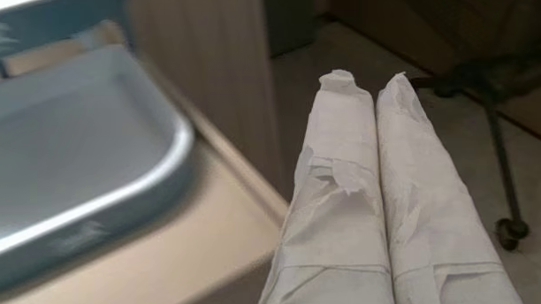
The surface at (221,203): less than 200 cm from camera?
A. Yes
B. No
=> A
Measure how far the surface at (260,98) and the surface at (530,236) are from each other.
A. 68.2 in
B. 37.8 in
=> B
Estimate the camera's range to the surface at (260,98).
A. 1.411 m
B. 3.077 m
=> A
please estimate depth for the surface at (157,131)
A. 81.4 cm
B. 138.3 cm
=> A
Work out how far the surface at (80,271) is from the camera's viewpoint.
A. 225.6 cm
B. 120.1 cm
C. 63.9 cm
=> C
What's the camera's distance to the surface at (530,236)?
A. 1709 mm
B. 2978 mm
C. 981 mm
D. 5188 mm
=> A
